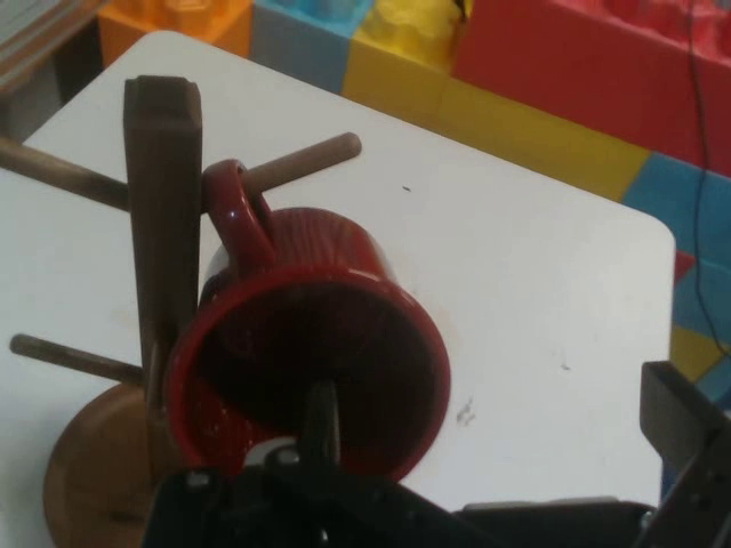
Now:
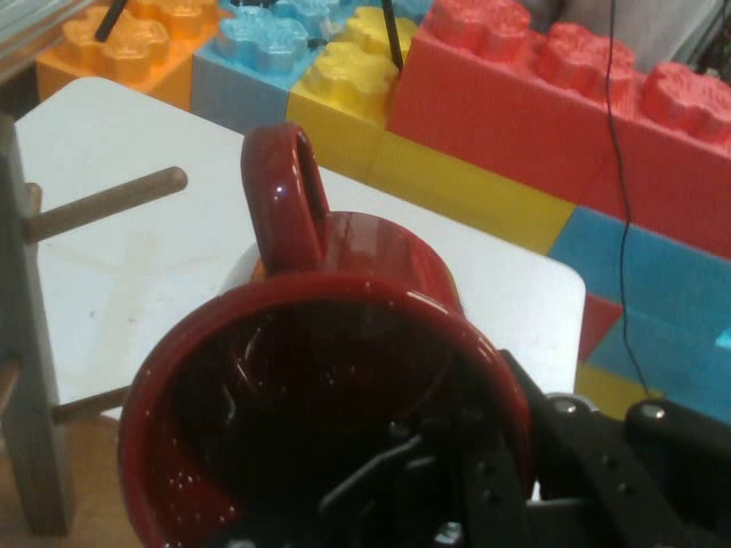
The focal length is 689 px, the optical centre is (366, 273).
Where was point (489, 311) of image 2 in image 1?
[573, 264]
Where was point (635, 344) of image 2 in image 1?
[707, 294]
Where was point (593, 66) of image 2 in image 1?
[673, 3]
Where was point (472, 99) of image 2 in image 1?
[543, 42]
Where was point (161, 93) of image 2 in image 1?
[224, 42]
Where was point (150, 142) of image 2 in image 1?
[223, 96]
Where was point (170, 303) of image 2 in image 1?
hidden
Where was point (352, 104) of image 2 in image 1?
[415, 50]
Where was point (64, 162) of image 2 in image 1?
hidden
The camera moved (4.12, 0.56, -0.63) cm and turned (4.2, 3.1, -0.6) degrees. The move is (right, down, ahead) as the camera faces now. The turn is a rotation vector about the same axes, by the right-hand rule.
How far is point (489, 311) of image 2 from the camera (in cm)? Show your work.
Same point in image 1: (573, 264)
Lens distortion: small
With the camera's turn undone = (573, 264) rotated by (-4.2, -3.1, 0.6) degrees = (533, 316)
Parallax in x = 533 - 489 = 44 px
Pixels from centre = 533 - 366 = 167 px
Depth = (focal length * move right - pixels from centre * move ahead) / parallax = (689 * 4.12 - 167 * (-0.63)) / 44 = (2838.68 - (-105.21)) / 44 = 2943.89 / 44 = 66.9 cm
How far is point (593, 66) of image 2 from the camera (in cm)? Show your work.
Same point in image 1: (673, 3)
Lens distortion: small
With the camera's turn undone = (673, 3) rotated by (-4.2, -3.1, 0.6) degrees = (625, 68)
Parallax in x = 625 - 593 = 32 px
Pixels from centre = 625 - 366 = 259 px
Depth = (focal length * move right - pixels from centre * move ahead) / parallax = (689 * 4.12 - 259 * (-0.63)) / 32 = (2838.68 - (-163.17)) / 32 = 3001.85 / 32 = 93.8 cm
